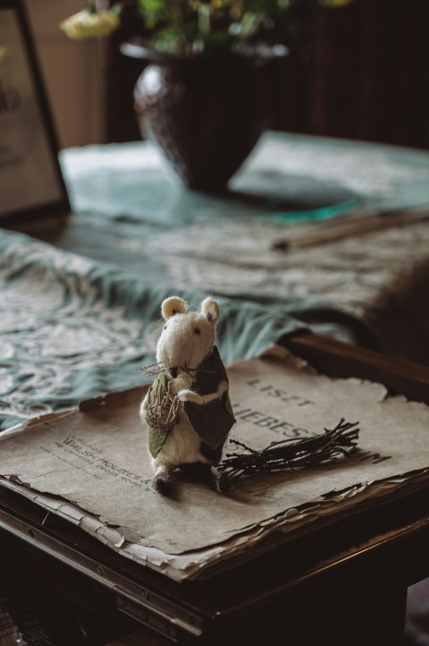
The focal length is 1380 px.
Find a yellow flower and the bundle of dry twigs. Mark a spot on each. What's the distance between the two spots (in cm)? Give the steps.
Yellow flower: at (90, 24), depth: about 169.8 cm
Bundle of dry twigs: at (292, 452), depth: about 91.3 cm
Offset across the image: about 49.8 cm
Depth offset = 169.8 - 91.3 = 78.5 cm
Total distance = sqrt(offset across the image^2 + depth offset^2) = sqrt(49.8^2 + 78.5^2) = 93.0 cm
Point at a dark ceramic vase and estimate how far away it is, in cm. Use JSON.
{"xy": [206, 114], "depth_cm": 176.9}
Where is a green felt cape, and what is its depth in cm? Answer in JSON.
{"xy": [197, 414], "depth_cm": 86.1}
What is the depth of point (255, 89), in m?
1.791
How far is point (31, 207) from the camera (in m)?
1.716
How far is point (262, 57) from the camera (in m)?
1.778
